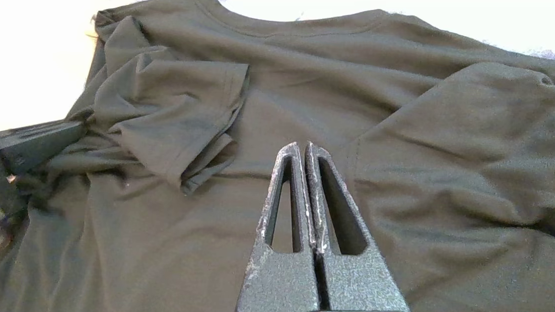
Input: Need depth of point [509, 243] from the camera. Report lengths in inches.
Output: 6.8
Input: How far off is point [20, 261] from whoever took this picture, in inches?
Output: 10.7
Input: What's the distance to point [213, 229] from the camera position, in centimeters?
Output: 24.0
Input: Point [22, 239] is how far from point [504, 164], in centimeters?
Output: 38.4
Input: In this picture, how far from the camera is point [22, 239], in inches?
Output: 11.0
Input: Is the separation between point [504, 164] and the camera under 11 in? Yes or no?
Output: yes
